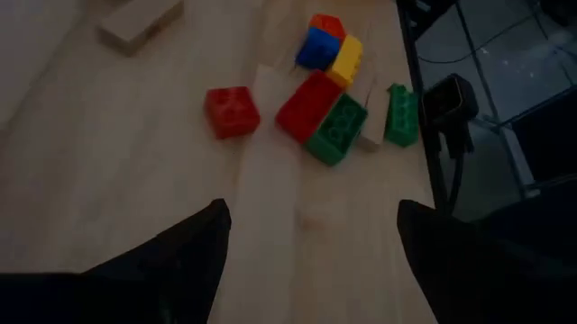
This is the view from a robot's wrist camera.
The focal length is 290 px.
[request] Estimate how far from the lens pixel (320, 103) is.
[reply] The depth is 251 mm.
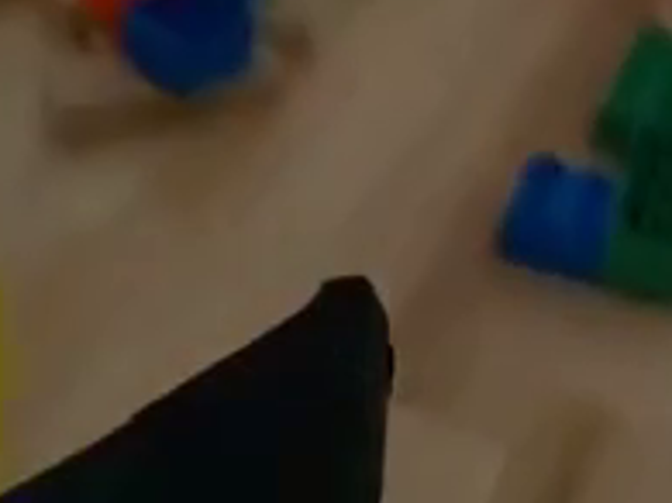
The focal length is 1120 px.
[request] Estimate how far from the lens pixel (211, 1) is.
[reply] The depth is 375 mm.
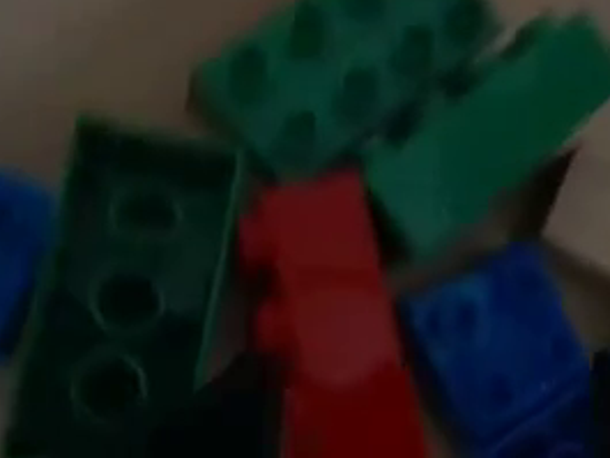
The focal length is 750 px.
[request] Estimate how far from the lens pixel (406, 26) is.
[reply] The depth is 159 mm.
